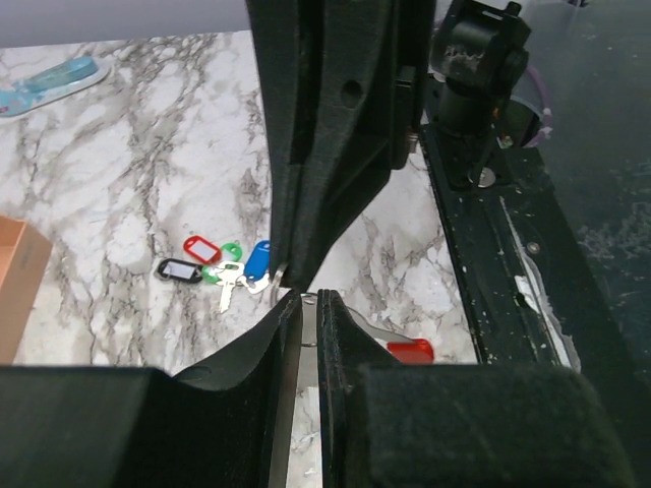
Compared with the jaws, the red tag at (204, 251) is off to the left.
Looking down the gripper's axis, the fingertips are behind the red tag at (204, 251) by 177 millimeters.
